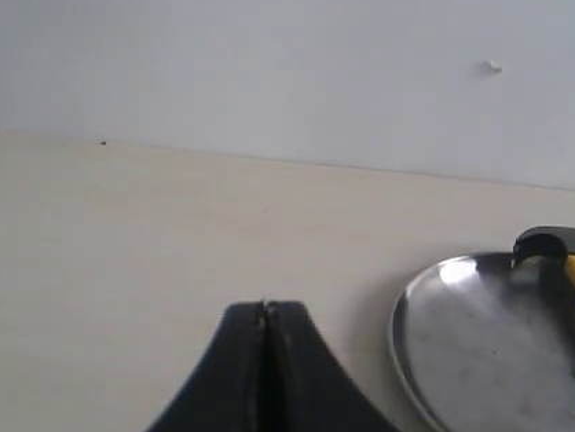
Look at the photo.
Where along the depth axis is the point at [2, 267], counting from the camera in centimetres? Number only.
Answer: 53.5
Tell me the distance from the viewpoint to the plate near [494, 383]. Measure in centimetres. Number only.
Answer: 46.6
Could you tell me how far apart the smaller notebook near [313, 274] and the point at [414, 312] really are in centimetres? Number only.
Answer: No smaller notebook visible
